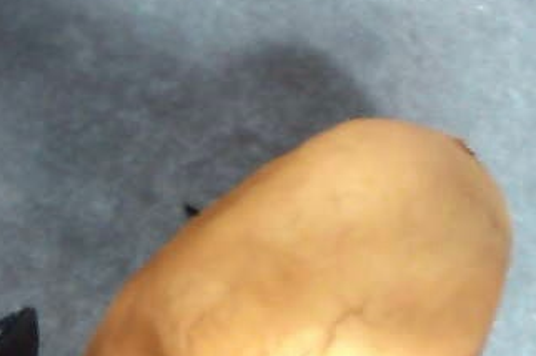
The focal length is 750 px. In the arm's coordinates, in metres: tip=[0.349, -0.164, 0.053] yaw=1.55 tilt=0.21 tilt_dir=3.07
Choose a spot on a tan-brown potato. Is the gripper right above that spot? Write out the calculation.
Tan-brown potato: pixel (300, 341)
Where the gripper would land: (295, 328)
Error right in the image ~ 0.001 m
Error up in the image ~ 0.003 m
Image right, in the arm's axes = (cos(yaw), sin(yaw)) = (cos(1.55), sin(1.55)) = (0.021, 1.000)
Image up, in the arm's axes = (-sin(yaw), cos(yaw)) = (-1.000, 0.021)
Move = error right * image right + error up * image up = 0.001 * (0.021, 1.000) + 0.003 * (-1.000, 0.021) = (-0.003, 0.001) m
Goal = tip + move = (0.349, -0.164) + (-0.003, 0.001) = (0.346, -0.163) m
Distance to move = sqrt((-0.003)**2 + 0.001**2) = 0.003 m
Lined up (within 0.02 m)? 0.003 < 0.02, so yes
